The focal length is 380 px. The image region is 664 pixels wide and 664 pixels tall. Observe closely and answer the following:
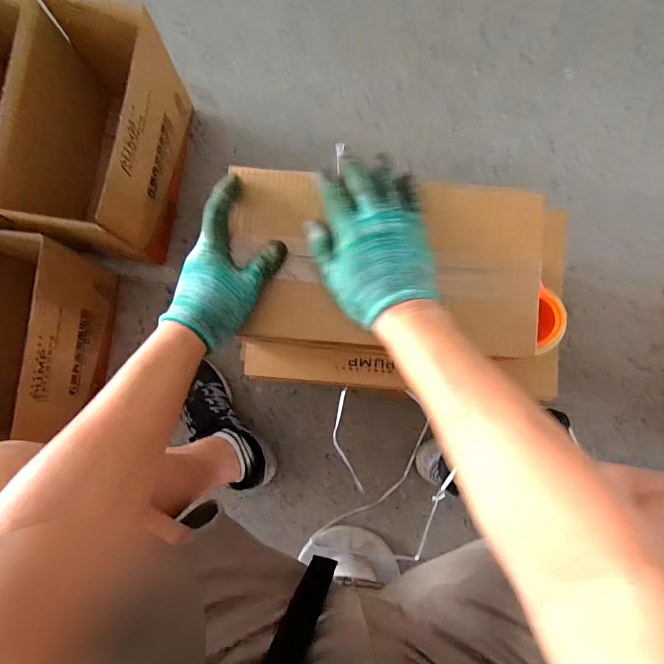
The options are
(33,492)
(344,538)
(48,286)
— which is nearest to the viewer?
(33,492)

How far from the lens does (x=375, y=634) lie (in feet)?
1.13

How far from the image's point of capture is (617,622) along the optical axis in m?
0.21

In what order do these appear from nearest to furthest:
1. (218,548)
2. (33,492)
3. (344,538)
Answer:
1. (33,492)
2. (218,548)
3. (344,538)

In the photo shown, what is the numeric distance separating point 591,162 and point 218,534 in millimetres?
947

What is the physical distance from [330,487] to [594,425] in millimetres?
539

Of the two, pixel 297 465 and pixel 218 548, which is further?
pixel 297 465

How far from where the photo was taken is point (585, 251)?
0.81 metres

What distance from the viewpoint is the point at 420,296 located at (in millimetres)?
351

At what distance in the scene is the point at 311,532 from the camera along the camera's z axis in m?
0.72

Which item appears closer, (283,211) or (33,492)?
(33,492)

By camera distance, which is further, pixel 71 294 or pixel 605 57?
pixel 605 57

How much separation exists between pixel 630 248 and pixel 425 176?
43.9 centimetres

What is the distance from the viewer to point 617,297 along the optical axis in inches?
31.58

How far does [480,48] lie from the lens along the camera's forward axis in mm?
830

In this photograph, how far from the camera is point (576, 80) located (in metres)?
0.84

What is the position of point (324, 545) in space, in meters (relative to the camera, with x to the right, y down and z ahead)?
(-0.016, 0.416, 0.715)

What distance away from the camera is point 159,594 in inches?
12.02

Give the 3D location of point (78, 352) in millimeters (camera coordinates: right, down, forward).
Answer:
(-441, 38, 651)

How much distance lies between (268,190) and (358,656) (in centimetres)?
45.0

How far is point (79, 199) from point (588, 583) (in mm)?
915

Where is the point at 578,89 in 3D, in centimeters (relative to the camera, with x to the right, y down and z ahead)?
(50.6, -49.5, 84.3)

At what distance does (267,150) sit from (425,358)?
0.67 m
